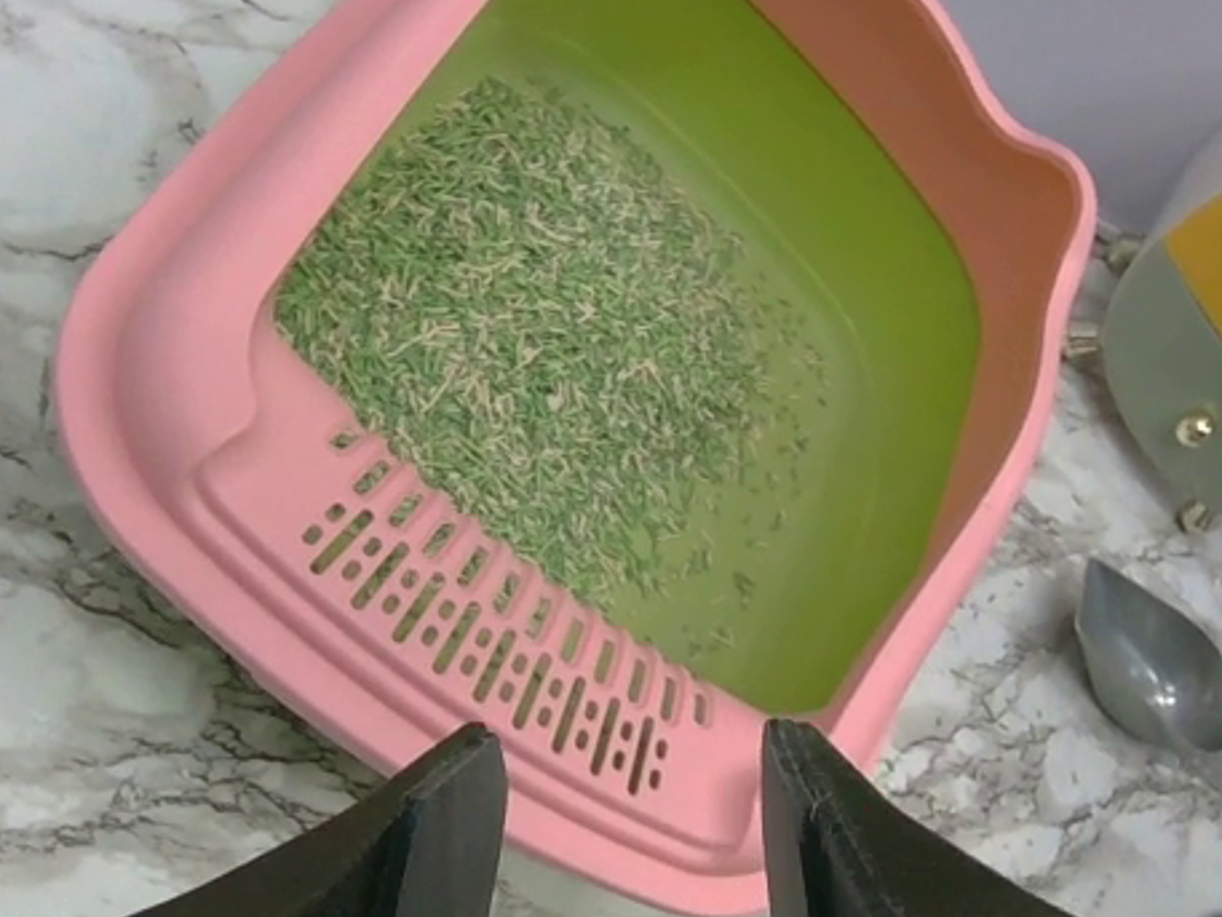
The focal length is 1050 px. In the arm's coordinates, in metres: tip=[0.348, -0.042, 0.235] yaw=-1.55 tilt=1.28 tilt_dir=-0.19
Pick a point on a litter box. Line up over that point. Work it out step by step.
Litter box: at (811, 102)
Spot straight below the gripper: (242, 872)
Gap right in the image ≈ 0.180 m
Gap up in the image ≈ 0.335 m
Image right, in the arm's axes = (cos(yaw), sin(yaw)) = (cos(-1.55), sin(-1.55)) = (0.021, -1.000)
Image up, in the arm's axes = (-sin(yaw), cos(yaw)) = (1.000, 0.021)
Move = gap right * image right + gap up * image up = 0.180 * (0.021, -1.000) + 0.335 * (1.000, 0.021) = (0.339, -0.173) m
Target = tip + move = (0.348, -0.042) + (0.339, -0.173) = (0.687, -0.215) m
Length of the move = sqrt(0.339^2 + (-0.173)^2) = 0.381 m
Already lined up (within 0.02 m)? 0.381 >= 0.02, so no
